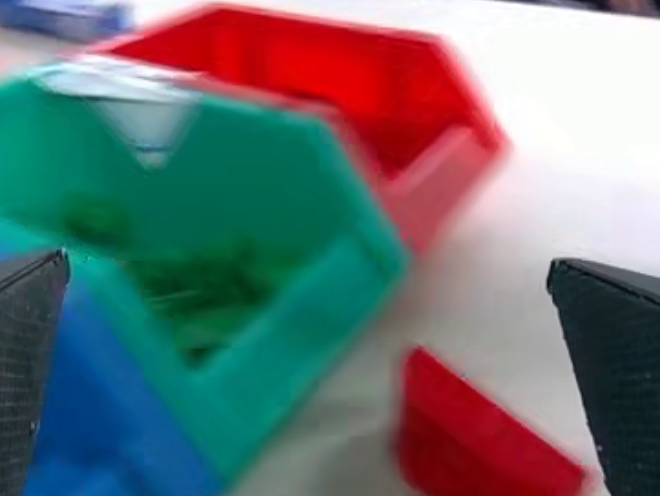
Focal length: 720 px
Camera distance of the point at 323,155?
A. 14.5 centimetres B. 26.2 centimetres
B

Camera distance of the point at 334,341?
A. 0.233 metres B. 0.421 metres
A

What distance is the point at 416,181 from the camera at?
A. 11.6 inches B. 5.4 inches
A

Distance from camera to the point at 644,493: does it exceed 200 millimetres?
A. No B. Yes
A

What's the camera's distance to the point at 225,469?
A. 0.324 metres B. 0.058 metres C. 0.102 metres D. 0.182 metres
D

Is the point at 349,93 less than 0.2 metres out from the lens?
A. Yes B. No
B

